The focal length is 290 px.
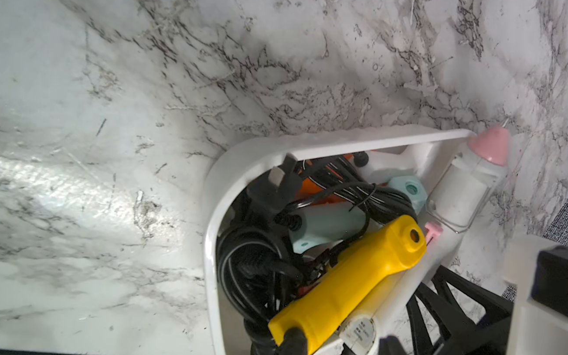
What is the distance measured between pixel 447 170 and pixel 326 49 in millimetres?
130

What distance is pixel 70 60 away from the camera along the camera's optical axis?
16.1 cm

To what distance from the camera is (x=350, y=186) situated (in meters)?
0.182

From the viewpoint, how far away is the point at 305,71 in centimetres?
20.7

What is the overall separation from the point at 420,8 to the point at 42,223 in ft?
0.932

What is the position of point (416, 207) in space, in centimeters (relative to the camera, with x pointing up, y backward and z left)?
(-2.2, -21.0, -10.2)

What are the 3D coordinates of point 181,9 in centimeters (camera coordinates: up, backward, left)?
(8.2, -16.8, 5.1)

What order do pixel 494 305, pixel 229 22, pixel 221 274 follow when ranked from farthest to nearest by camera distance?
1. pixel 494 305
2. pixel 229 22
3. pixel 221 274

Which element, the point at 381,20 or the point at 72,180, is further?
the point at 381,20

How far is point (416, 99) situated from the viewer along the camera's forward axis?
0.851 feet

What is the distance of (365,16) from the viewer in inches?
8.21

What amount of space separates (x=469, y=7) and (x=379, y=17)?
106 mm

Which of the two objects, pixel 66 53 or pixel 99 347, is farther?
pixel 99 347

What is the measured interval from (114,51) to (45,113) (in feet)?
0.139

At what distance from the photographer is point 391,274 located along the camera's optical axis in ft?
0.569

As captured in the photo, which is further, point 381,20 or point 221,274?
point 381,20

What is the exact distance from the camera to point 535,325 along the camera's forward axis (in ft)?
0.499

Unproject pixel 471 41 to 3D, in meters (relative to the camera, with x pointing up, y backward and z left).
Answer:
(0.125, -0.260, -0.183)

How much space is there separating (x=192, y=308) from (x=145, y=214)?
0.286 feet

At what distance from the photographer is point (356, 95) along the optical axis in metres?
0.231

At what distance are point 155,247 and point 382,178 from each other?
0.539ft

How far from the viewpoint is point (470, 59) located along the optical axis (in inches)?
10.61

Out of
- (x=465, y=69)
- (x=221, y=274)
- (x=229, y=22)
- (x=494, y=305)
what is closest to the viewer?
(x=221, y=274)
